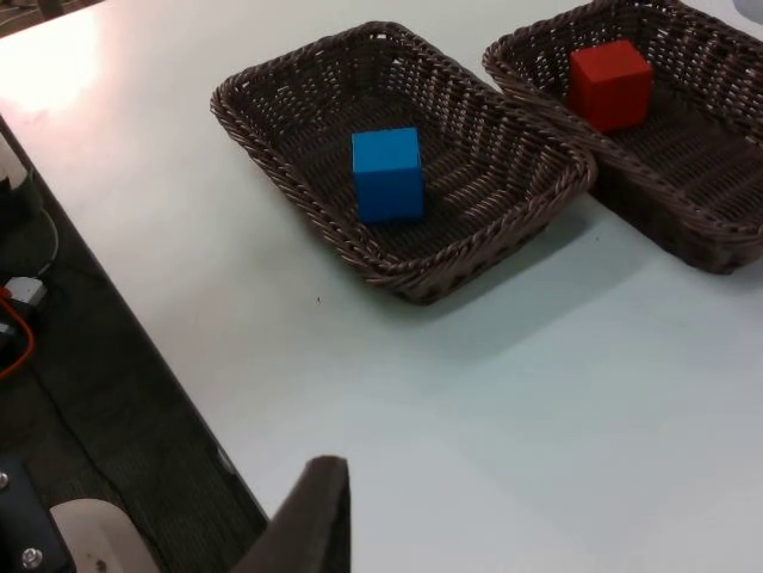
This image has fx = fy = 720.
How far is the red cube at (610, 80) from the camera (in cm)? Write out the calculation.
Actual size ≈ 7.1 cm
Opposite edges: (610, 42), (610, 131)
Apparent size = 131 − 42 = 89 px
Depth = focal length × actual size / apparent size = 720 × 7.1 / 89 = 57.4 cm
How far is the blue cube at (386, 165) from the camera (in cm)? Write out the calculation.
Actual size ≈ 6.9 cm
Opposite edges: (383, 129), (392, 220)
Apparent size = √((392 − 383)² + (220 − 129)²) = 91 px
Depth = focal length × actual size / apparent size = 720 × 6.9 / 91 = 54.6 cm
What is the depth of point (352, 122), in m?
0.652
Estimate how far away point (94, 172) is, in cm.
64.9
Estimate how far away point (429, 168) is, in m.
0.602
